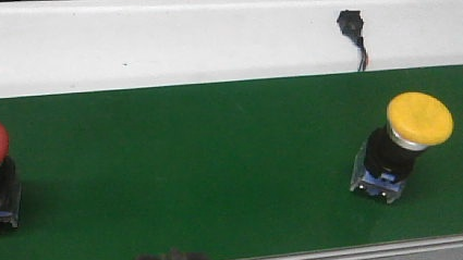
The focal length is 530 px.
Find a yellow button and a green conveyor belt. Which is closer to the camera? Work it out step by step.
Yellow button: at (418, 115), depth ~ 30.1 cm
Green conveyor belt: at (227, 170), depth ~ 37.2 cm
Compare the depths: 30.1 < 37.2
Closer to the camera: yellow button
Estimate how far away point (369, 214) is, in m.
0.361
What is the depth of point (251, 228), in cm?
34.9
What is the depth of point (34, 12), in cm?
53.3
